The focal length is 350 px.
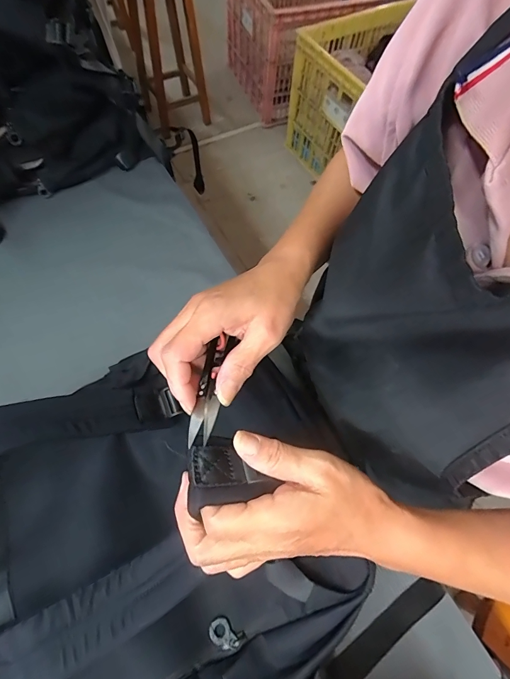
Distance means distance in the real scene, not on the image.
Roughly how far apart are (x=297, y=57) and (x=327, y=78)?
16.5cm

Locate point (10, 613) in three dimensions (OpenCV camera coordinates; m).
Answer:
(-0.205, 0.230, 0.294)

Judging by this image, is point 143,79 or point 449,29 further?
point 143,79

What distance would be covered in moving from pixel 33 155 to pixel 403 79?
0.553m

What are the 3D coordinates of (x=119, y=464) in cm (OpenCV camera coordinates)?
(-13.5, 12.5, 35.2)

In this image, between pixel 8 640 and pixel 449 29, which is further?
pixel 8 640

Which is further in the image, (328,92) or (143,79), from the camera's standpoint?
(143,79)

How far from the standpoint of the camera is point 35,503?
1.106 ft

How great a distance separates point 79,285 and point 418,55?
0.494m

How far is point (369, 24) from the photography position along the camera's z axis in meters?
1.561

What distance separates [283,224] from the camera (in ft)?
5.958

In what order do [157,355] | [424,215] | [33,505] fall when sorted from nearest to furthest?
[424,215]
[157,355]
[33,505]

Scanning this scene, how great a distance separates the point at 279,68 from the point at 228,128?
0.369 meters

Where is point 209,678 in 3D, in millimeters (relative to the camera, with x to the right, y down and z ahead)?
(-37, 282, 292)

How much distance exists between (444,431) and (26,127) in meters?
0.649

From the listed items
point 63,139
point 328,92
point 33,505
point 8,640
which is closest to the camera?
point 8,640

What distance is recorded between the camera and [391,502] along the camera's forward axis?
0.212m

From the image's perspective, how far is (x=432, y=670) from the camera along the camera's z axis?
1.151ft

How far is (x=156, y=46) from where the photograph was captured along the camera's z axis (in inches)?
56.46

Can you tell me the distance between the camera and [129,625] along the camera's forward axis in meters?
0.269

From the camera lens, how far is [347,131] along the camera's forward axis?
270 mm

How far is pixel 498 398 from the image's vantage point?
6.70 inches

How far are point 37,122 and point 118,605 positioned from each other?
61.7 cm
